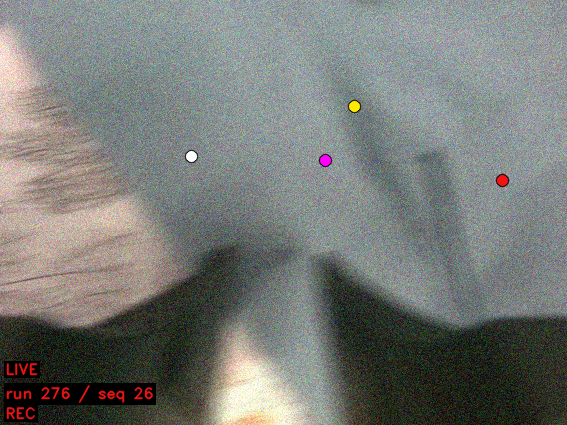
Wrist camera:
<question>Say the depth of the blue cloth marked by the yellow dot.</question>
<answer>15.8 centimetres</answer>
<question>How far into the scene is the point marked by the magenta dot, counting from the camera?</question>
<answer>16.0 centimetres</answer>
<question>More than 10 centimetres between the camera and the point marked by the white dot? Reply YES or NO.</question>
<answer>YES</answer>
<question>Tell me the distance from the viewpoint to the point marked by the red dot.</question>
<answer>21.2 centimetres</answer>
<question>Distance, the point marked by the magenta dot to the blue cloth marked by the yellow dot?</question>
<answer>2.8 centimetres</answer>
